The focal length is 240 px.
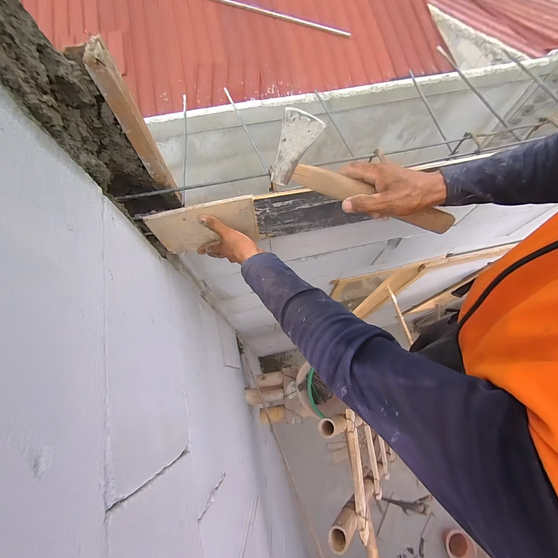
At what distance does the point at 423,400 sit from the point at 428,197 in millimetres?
279

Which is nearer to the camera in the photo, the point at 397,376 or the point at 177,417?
the point at 397,376

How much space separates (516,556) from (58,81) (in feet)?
1.78

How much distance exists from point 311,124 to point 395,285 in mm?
1276

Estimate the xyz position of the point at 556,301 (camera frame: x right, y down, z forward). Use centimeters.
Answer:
(19.5, 1.6, 17.1)

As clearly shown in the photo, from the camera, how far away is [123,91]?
33.1 cm

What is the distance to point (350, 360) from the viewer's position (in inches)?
10.78

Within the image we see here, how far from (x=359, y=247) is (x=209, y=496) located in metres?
0.71

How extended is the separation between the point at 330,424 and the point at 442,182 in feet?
2.12

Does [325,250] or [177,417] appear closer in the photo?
[177,417]

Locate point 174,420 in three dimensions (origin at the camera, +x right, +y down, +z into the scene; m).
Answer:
(-0.155, 0.209, 0.360)

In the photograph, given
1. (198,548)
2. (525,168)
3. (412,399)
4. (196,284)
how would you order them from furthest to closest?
(196,284) > (198,548) > (525,168) > (412,399)

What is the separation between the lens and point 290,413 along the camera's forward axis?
1159mm

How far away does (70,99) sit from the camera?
293 millimetres

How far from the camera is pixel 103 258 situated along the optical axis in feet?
0.94

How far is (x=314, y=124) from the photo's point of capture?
33.5 cm

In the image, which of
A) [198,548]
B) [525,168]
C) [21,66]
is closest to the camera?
[21,66]

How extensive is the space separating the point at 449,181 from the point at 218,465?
2.170 feet

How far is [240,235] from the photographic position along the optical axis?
0.45 meters

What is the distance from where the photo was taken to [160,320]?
39.5cm

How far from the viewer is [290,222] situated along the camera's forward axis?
0.54 metres

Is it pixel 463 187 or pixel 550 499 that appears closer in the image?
pixel 550 499

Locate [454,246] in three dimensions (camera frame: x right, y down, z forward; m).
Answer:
(0.736, -0.135, 1.016)
